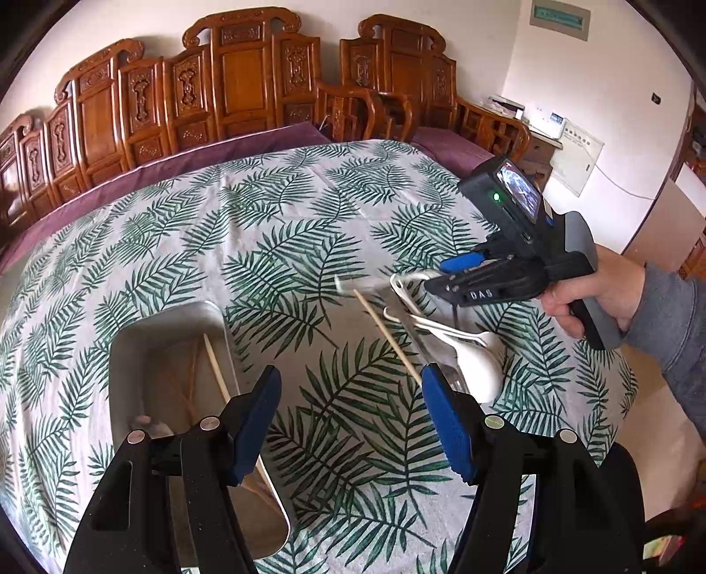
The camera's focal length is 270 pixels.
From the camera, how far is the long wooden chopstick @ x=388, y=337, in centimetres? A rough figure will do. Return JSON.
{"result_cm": 27}

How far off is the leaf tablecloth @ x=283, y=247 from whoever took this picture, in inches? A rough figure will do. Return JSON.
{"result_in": 14}

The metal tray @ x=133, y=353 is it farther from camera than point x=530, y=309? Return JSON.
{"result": false}

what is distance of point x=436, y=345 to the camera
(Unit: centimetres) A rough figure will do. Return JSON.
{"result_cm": 27}

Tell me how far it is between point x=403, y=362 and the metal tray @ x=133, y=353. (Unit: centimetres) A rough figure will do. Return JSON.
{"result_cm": 27}

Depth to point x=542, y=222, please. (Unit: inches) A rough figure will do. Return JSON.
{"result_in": 6}

